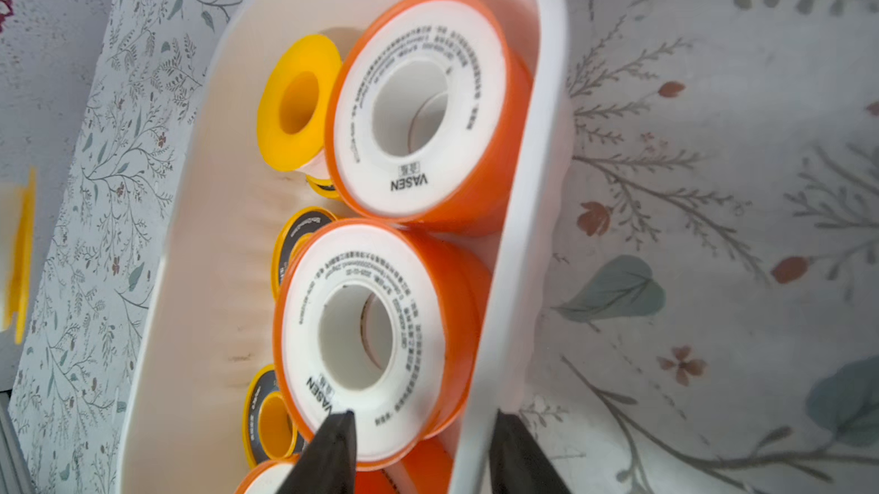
> In image space from the wrist cam, does the gripper go up or down toward the yellow sealing tape spool located at (292, 110)? Use a full sentence.
Judging by the wrist camera, the tool tip reaches alignment with the yellow sealing tape spool located at (292, 110) by moving up.
> Moving forward 20cm along where it's aimed, does the hand stay short of the yellow sealing tape spool located at (292, 110)? Yes or no?
No.
> Does the end effector have to travel left to line up with the yellow sealing tape spool located at (292, 110)? Yes or no?
Yes.
